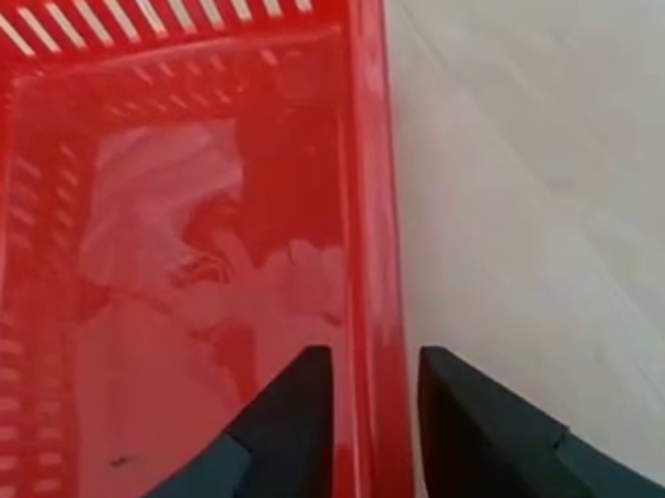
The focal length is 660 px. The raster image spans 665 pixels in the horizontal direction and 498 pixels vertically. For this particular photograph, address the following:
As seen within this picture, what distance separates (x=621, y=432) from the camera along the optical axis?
114 millimetres

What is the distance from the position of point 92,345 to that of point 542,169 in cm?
11.1

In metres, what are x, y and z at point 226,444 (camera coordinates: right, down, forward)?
(-0.011, 0.020, 0.067)

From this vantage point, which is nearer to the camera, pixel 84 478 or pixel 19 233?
pixel 84 478

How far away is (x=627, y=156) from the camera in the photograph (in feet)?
0.407

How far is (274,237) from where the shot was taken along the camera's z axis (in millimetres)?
157

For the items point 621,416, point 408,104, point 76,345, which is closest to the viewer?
point 621,416

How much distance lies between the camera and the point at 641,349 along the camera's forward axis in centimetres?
11.6

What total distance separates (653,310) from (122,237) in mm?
121

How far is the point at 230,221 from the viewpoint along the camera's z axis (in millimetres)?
161

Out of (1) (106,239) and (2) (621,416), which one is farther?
(1) (106,239)

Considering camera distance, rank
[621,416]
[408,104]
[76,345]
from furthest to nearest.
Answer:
[76,345] > [408,104] > [621,416]

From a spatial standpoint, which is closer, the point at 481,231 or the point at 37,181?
the point at 481,231

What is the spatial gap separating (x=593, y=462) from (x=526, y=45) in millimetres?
94

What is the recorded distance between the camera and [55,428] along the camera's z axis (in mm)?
153

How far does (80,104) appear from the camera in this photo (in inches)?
6.94

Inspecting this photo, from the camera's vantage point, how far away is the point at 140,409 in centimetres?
15.1

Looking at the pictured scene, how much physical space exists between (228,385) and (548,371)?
0.070 m

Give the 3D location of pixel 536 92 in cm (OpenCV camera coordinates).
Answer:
(4.0, -3.1, 13.1)

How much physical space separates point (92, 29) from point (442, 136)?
10.0 cm

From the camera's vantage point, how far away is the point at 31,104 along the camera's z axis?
17.9 cm

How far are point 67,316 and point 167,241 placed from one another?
0.102ft

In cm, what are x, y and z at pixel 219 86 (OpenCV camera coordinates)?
(-3.0, -4.3, 17.1)
